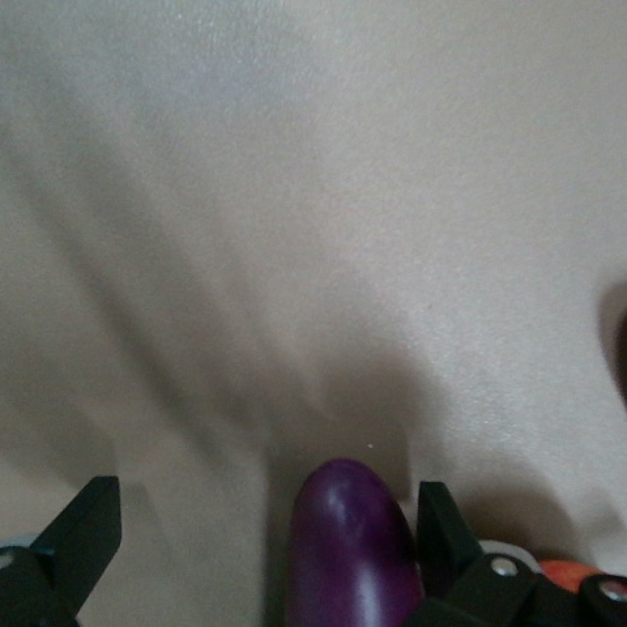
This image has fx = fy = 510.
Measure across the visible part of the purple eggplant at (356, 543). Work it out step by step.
Real size ≈ 3.3 cm
Edges: (290, 543), (413, 543)
Size in the image = 413 - 290 = 123 px
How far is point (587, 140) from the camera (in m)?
0.136
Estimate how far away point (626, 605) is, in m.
0.092
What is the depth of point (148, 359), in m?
0.144
